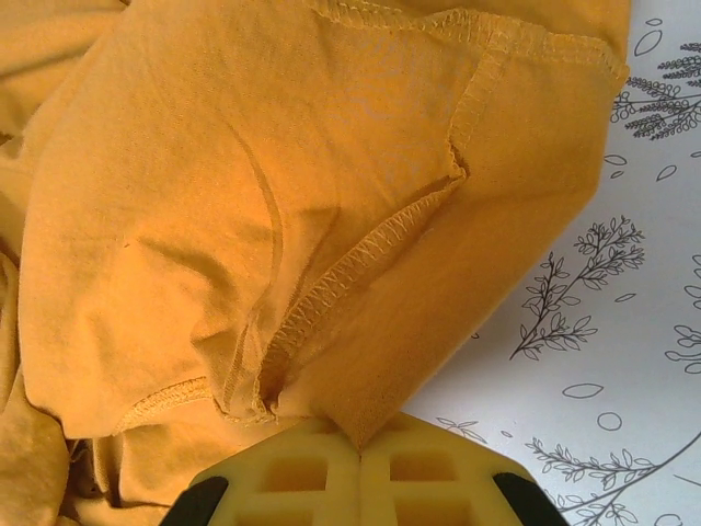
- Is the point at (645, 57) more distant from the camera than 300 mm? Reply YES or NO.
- NO
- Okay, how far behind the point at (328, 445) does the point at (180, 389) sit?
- 77 mm
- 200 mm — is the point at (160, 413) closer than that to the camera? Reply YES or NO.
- YES
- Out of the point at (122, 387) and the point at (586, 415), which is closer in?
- The point at (586, 415)
